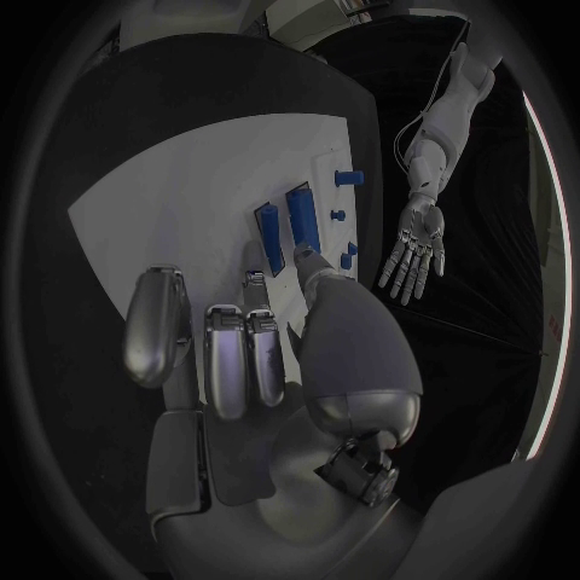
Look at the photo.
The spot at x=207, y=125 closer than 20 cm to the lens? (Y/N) Y
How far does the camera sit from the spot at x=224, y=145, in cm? The spot at x=224, y=145 sits about 11.2 cm away.
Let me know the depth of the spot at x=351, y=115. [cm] The camera is 27.0 cm from the spot at x=351, y=115.
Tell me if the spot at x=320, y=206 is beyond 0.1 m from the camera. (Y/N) Y
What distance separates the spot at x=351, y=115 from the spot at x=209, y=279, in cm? About 40.2 cm apart.
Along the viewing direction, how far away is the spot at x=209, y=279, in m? About 0.125 m from the camera.
